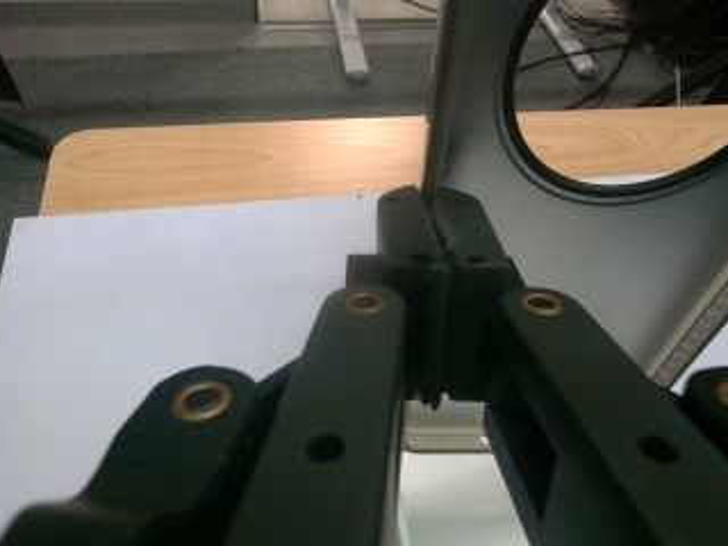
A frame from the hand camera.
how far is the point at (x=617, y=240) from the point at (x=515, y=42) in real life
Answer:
around 6.8 centimetres
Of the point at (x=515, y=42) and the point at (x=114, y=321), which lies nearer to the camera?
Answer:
the point at (x=515, y=42)
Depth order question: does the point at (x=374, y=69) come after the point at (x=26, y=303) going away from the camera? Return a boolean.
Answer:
true
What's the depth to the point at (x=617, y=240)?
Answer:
around 13.7 centimetres
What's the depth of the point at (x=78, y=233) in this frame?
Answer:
around 29.2 centimetres
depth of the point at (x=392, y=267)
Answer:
around 8.8 centimetres
